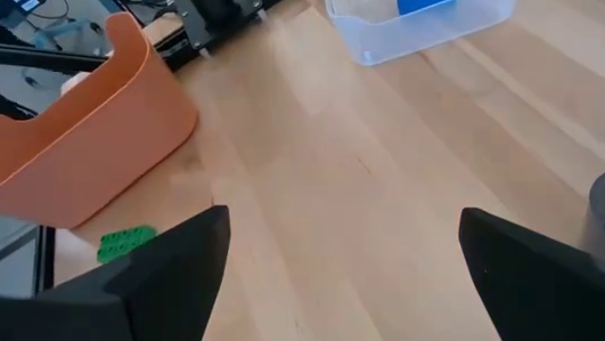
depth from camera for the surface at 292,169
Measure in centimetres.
39.4 centimetres

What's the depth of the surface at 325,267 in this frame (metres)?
0.325 metres

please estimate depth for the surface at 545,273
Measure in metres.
0.073 metres

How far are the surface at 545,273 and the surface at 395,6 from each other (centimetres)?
44.9 centimetres

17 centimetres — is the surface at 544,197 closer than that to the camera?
No

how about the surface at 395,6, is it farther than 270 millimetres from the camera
Yes

